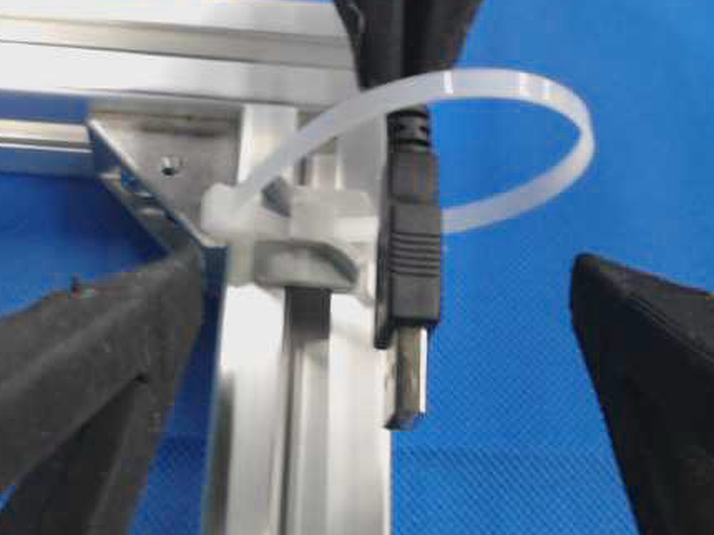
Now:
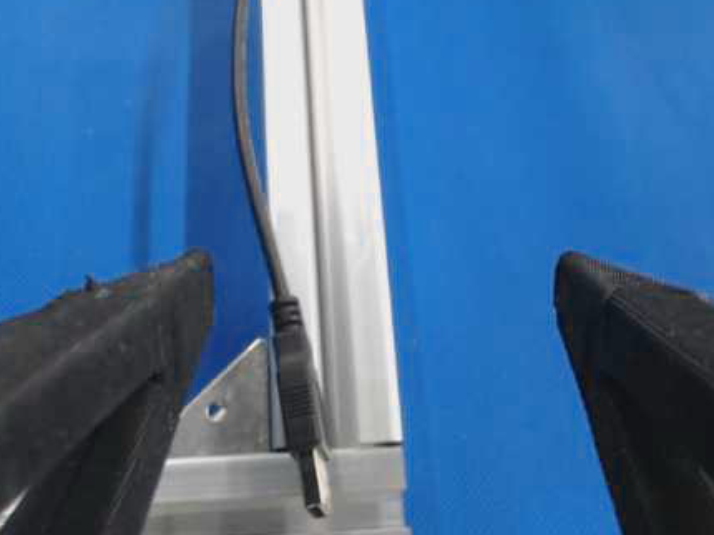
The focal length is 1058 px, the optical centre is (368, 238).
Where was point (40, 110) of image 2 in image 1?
out of view
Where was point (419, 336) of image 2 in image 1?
out of view
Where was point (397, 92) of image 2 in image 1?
out of view
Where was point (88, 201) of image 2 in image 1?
out of view
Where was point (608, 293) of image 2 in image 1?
on the gripper
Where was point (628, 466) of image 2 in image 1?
on the gripper
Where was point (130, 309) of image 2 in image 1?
on the gripper
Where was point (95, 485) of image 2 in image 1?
on the gripper
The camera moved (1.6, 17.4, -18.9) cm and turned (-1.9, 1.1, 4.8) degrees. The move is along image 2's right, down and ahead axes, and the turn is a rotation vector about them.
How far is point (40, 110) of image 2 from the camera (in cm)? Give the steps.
In image 1: out of view, so can't triangulate
Depth ≈ 29.8 cm
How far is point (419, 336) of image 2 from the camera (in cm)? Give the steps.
In image 1: out of view, so can't triangulate
Depth ≈ 27.0 cm
